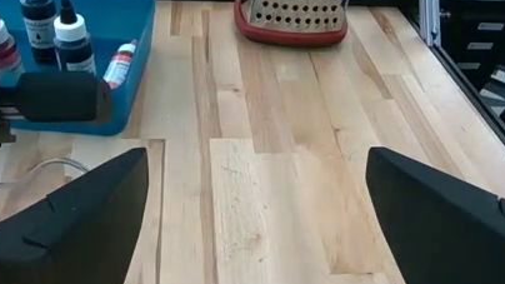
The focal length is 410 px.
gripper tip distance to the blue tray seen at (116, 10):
430 millimeters
